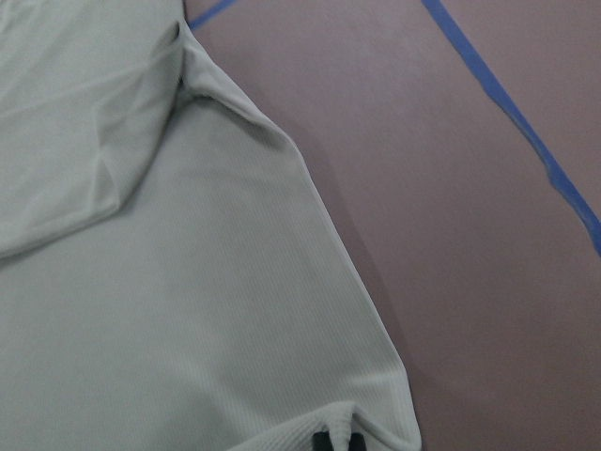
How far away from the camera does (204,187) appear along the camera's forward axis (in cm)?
32.6

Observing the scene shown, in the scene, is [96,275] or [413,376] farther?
[96,275]

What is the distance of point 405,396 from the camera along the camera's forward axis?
23.7 cm

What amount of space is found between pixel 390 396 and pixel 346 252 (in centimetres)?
8.7

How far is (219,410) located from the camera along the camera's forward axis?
27.2 cm

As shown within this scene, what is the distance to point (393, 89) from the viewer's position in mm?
297

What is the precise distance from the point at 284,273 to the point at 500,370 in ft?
0.451

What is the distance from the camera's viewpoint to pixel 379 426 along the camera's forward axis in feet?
0.710

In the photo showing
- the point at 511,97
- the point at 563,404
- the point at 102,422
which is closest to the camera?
the point at 563,404

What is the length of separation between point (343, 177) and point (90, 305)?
0.215 m

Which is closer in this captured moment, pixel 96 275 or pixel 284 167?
pixel 284 167

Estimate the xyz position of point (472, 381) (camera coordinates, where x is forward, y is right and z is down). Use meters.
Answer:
(0.234, 0.092, 0.085)

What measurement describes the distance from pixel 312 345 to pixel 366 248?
68mm

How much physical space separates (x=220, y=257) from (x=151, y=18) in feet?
0.785

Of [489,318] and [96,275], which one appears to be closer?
[489,318]

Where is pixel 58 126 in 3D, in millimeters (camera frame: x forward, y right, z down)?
(394, -221, -89)

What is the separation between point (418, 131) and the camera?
0.283m

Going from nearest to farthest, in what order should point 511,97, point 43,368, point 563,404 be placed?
point 563,404
point 511,97
point 43,368

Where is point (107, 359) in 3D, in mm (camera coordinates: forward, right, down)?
(313, -140, 97)

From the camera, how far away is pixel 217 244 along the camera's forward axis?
308 millimetres

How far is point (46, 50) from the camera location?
43.2cm

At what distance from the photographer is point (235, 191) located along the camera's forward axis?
31.5 cm
